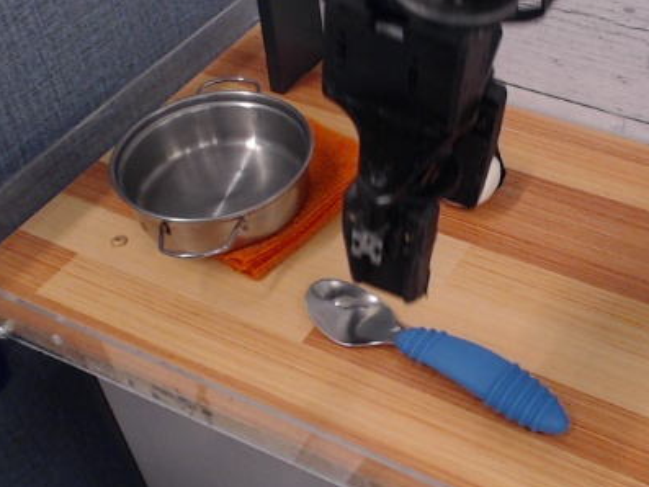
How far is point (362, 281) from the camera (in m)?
0.347
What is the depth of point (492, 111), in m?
0.352
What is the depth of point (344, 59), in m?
0.307
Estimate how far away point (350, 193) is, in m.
0.308
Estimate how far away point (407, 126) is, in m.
0.311
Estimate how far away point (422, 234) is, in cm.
30.9
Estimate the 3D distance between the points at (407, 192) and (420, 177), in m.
0.017
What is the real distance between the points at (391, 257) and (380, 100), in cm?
5.4
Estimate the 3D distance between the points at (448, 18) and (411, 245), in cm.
7.4
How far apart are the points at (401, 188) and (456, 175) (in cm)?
8.8
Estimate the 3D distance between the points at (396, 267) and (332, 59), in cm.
7.3
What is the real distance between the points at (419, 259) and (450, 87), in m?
0.056
